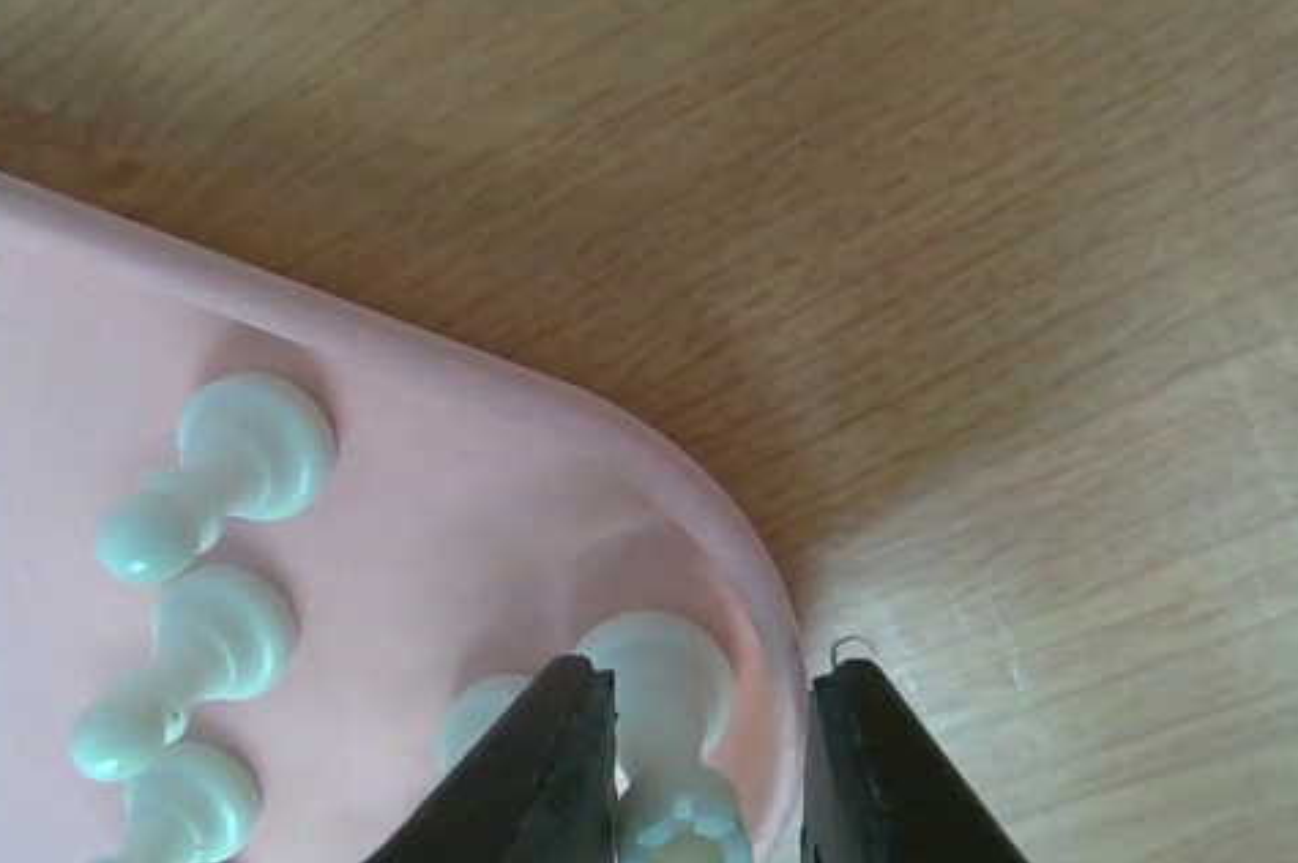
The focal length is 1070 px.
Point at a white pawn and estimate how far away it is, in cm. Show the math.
Location: (255, 438)
Edges: (155, 584), (296, 389)
Apparent size = sqrt((296 - 155)^2 + (584 - 389)^2) = 241 px
Physical size ≈ 2.3 cm
Depth = focal length * physical size / apparent size = 1070 * 2.3 / 241 = 10.2 cm
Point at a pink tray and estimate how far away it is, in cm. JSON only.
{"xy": [25, 334], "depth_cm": 11.3}
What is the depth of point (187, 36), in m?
0.102
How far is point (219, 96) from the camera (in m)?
0.103
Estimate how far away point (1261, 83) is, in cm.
8.8
